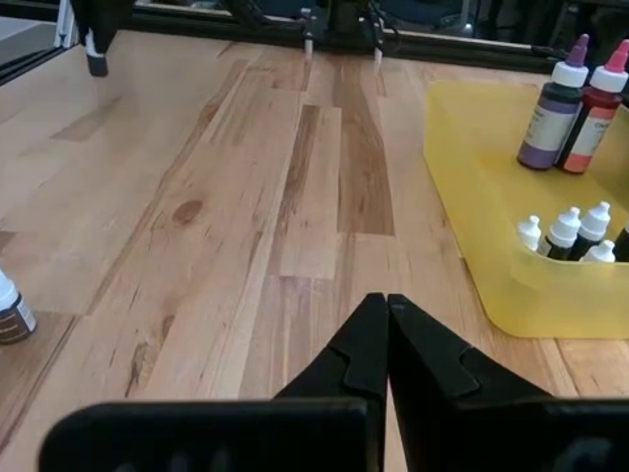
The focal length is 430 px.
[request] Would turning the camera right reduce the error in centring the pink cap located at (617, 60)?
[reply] yes
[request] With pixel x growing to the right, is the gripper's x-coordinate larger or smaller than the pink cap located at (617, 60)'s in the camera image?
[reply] smaller
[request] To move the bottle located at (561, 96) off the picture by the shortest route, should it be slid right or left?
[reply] right
